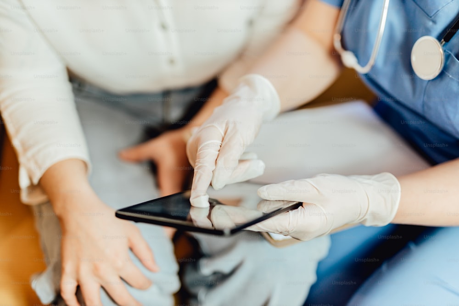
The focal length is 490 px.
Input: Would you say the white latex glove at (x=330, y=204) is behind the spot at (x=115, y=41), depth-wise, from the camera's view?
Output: no
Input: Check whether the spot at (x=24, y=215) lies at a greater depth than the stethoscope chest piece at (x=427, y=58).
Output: yes
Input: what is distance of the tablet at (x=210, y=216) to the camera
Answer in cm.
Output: 44.7 centimetres
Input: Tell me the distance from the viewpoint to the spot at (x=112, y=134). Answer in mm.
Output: 702 millimetres
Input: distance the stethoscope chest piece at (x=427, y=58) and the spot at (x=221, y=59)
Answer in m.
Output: 0.294 metres
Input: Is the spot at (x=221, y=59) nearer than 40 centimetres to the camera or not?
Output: no
